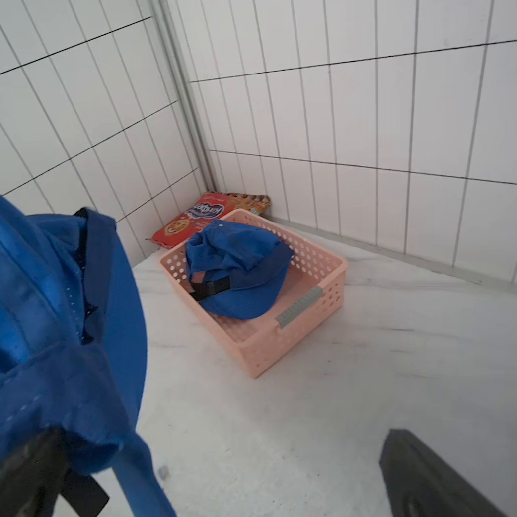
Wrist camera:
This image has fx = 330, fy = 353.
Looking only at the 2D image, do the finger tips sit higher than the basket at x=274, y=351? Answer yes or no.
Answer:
no
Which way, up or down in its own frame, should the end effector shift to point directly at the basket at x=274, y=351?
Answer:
down
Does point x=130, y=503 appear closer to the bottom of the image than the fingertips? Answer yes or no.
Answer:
yes
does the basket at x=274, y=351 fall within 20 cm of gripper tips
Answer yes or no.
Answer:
no
